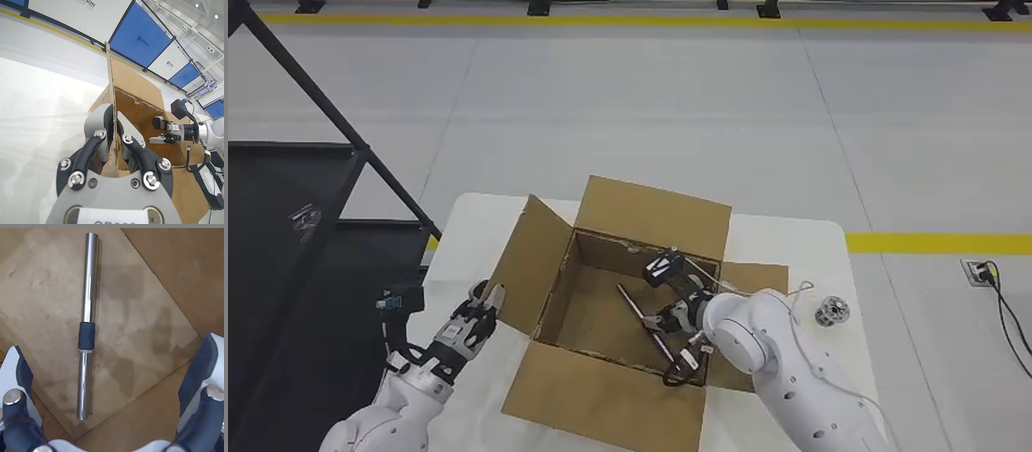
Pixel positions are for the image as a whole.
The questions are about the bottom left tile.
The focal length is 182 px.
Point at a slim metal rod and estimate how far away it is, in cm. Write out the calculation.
Position in the image: (88, 292)
Edge pixels: (82, 421), (93, 232)
Size in the image = sqrt((93 - 82)^2 + (421 - 232)^2) = 189 px
Actual size ≈ 23.8 cm
Distance from the camera = focal length * actual size / size in the image = 182 * 23.8 / 189 = 22.9 cm
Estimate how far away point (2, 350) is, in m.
0.245
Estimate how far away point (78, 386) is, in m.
0.233
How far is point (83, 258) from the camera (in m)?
0.237
